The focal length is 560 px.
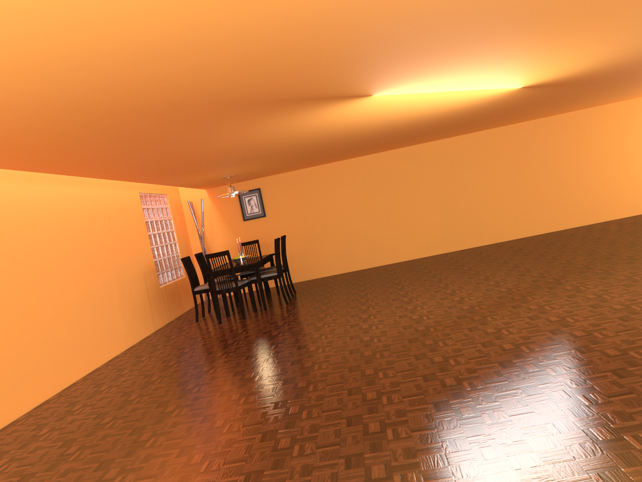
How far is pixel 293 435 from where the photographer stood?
2.63 metres

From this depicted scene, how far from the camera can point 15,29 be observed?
1.64 m

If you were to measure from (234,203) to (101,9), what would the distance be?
23.4 feet

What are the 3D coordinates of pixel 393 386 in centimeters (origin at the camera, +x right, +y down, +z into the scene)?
(39, 79, 302)

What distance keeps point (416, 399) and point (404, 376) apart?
38 centimetres

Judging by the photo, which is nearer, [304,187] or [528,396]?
[528,396]

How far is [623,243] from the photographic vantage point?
20.1ft

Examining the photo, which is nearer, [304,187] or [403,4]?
[403,4]

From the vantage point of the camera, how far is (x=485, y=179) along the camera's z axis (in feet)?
27.7

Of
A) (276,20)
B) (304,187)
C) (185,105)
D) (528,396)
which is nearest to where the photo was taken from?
(276,20)

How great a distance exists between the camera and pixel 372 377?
3.26 m

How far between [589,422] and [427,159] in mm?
6652

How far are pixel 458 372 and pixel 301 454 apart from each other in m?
1.06

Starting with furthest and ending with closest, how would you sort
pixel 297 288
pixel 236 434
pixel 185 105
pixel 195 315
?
pixel 297 288 > pixel 195 315 > pixel 185 105 > pixel 236 434

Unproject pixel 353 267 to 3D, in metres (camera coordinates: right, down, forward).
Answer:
(0.51, 0.41, 8.67)

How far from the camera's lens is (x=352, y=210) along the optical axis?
861 cm

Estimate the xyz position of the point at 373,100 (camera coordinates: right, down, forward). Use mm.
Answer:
(374, -1006, 3975)

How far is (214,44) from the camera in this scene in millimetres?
2114

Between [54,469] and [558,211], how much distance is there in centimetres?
765

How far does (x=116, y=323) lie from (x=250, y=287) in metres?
1.56

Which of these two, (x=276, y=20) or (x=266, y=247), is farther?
(x=266, y=247)

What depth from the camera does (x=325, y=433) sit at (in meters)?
2.57

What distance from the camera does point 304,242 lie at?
869cm
